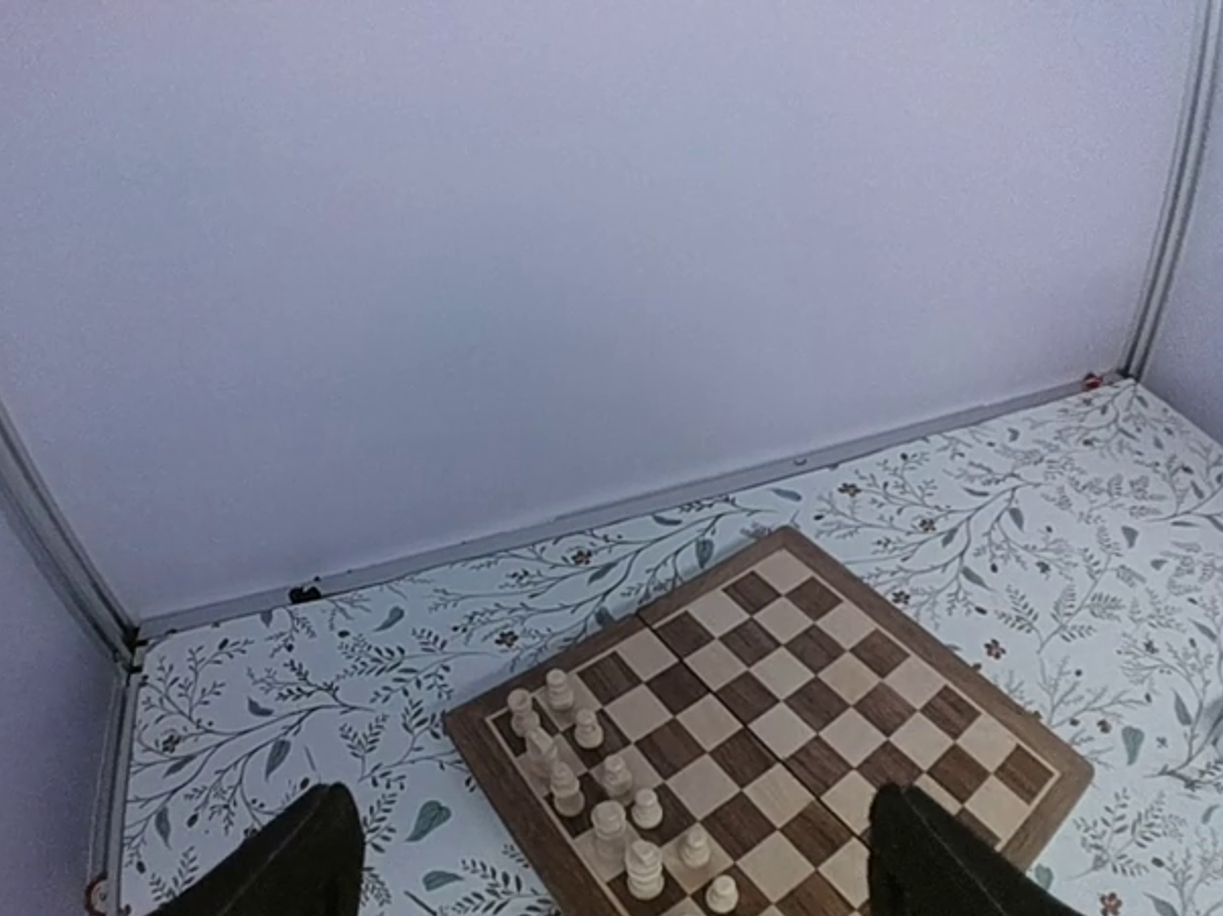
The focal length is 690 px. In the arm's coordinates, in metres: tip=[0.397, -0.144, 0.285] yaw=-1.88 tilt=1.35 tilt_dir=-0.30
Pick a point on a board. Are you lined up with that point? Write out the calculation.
Board: at (768, 691)
Spot straight below the gripper: below the image
Offset right in the image ≈ 0.082 m
Offset up in the image ≈ 0.192 m
Image right, in the arm's axes = (cos(yaw), sin(yaw)) = (cos(-1.88), sin(-1.88)) = (-0.304, -0.953)
Image up, in the arm's axes = (-sin(yaw), cos(yaw)) = (0.953, -0.304)
Move = offset right × image right + offset up × image up = 0.082 × (-0.304, -0.953) + 0.192 × (0.953, -0.304) = (0.158, -0.137) m
Target = tip + move = (0.397, -0.144) + (0.158, -0.137) = (0.555, -0.281) m
Distance to move = √(0.158² + (-0.137)²) = 0.209 m
Lined up (within 0.02 m)? 0.209 ≥ 0.02, so no
